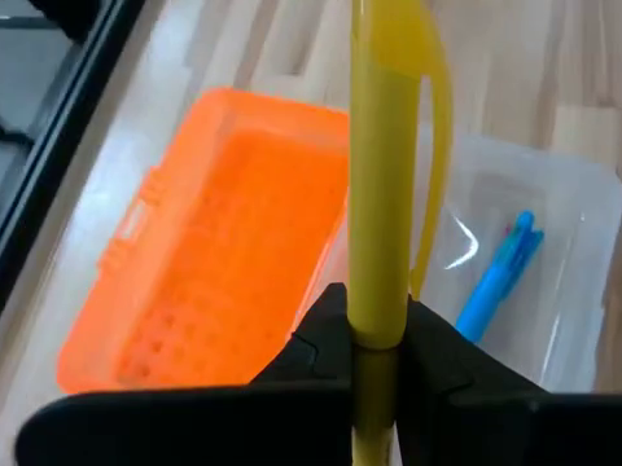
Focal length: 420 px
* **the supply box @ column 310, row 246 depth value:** 270 millimeters
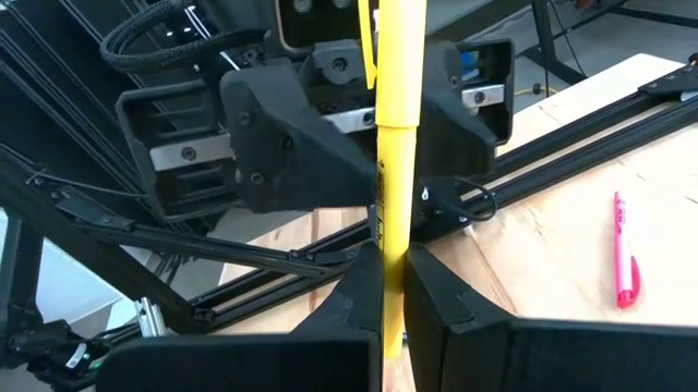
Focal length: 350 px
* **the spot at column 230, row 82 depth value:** 130 millimeters
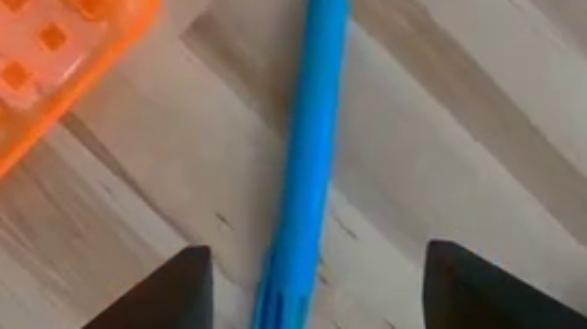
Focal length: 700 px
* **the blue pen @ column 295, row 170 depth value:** 217 millimeters
